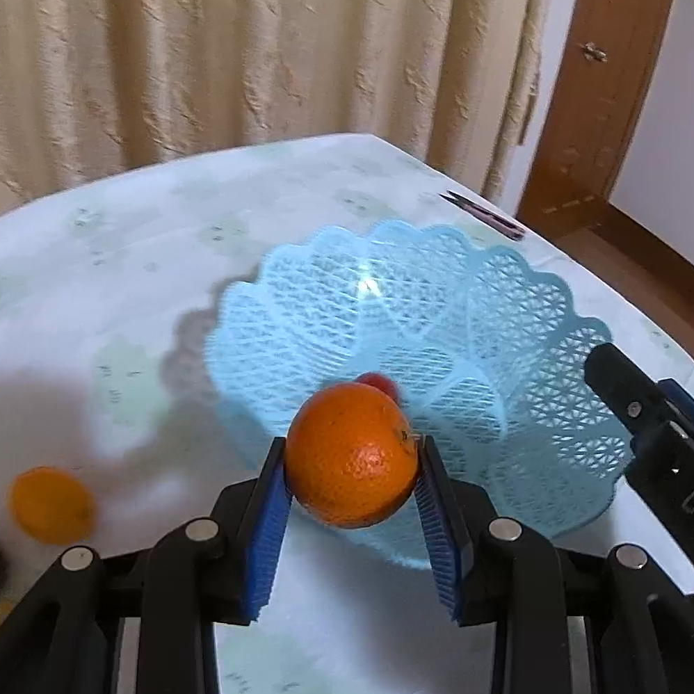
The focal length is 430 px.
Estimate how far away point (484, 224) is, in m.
0.399
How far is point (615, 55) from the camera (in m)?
1.220
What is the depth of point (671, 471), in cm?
8.1
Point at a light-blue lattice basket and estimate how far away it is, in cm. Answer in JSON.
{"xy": [482, 343], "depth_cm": 26.6}
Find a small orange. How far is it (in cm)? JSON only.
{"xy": [351, 462], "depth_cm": 9.9}
